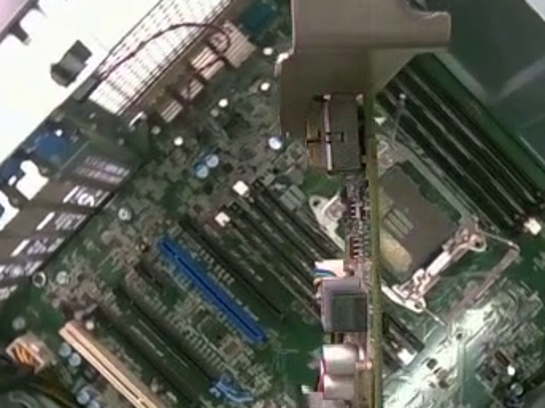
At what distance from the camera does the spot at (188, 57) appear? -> around 38.4 centimetres
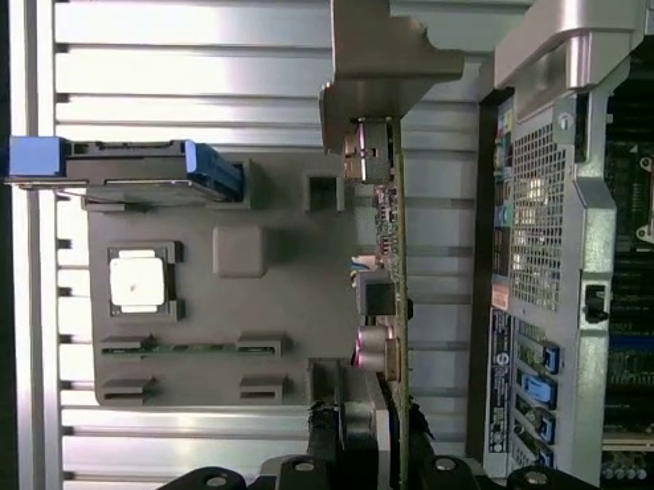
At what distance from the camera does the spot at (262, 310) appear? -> around 43.1 centimetres
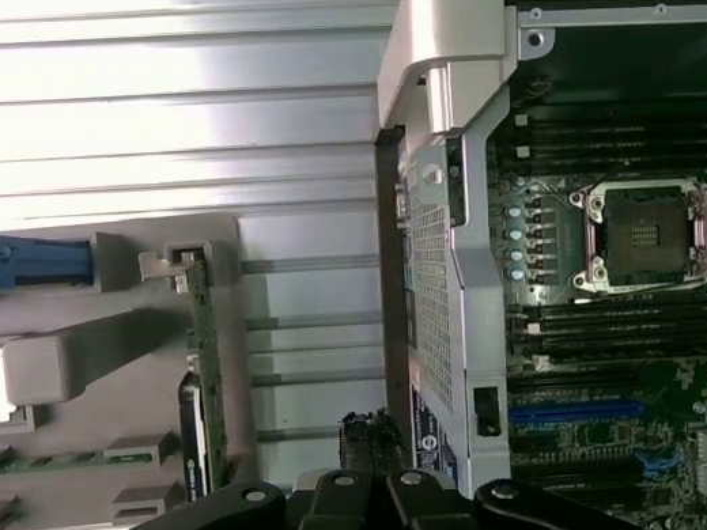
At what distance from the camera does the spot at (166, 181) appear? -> around 37.0 centimetres
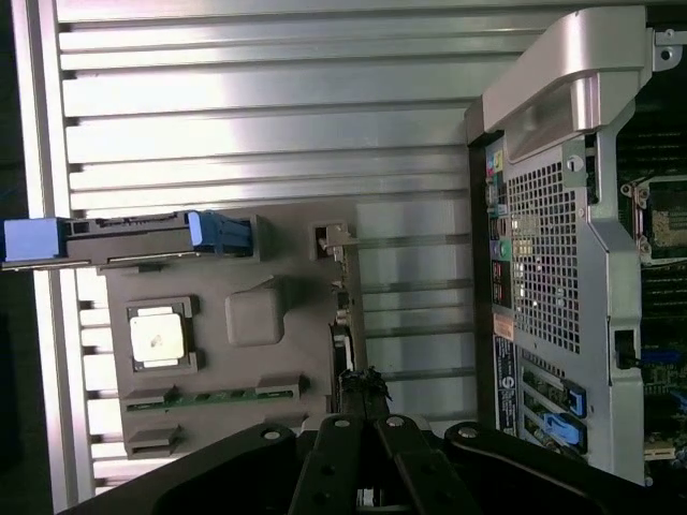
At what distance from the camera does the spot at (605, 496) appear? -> around 7.5 centimetres
